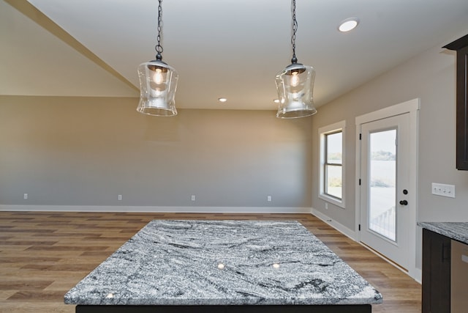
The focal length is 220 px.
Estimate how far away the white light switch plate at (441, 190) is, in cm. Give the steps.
Endpoints: (431, 188), (455, 191)
Physical size ≈ 24.3 cm
Apparent size = √((455 − 431)² + (191 − 188)²) = 24 px
Depth = focal length × physical size ÷ apparent size = 220 × 24.3 ÷ 24 = 222.8 cm
